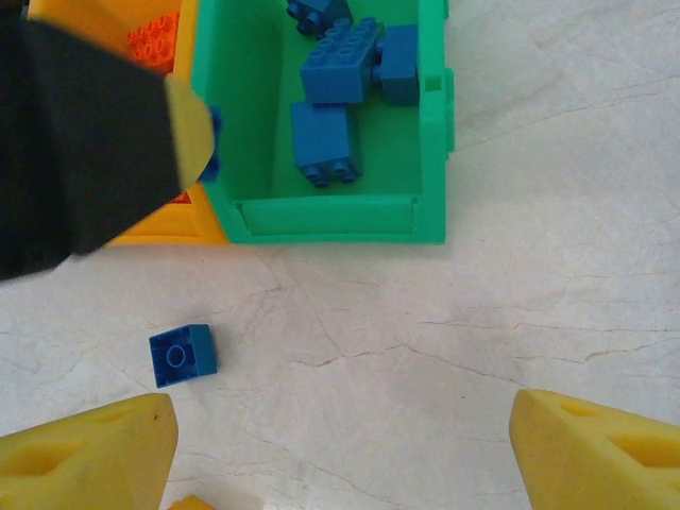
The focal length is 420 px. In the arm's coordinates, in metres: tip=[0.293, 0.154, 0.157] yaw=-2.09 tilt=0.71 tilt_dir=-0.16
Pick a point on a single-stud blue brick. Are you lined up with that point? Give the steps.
Single-stud blue brick: at (183, 354)
Spot straight below the gripper: (416, 369)
Error right in the image ≈ -0.138 m
Error up in the image ≈ 0.008 m
Image right, in the arm's axes = (cos(yaw), sin(yaw)) = (cos(-2.09), sin(-2.09)) = (-0.496, -0.868)
Image up, in the arm's axes = (-sin(yaw), cos(yaw)) = (0.868, -0.496)
Move = error right × image right + error up × image up = -0.138 × (-0.496, -0.868) + 0.008 × (0.868, -0.496) = (0.075, 0.116) m
Goal = tip + move = (0.293, 0.154) + (0.075, 0.116) = (0.368, 0.270) m
Length of the move = √(0.075² + 0.116²) = 0.138 m
Lined up (within 0.02 m)? 0.138 ≥ 0.02, so no
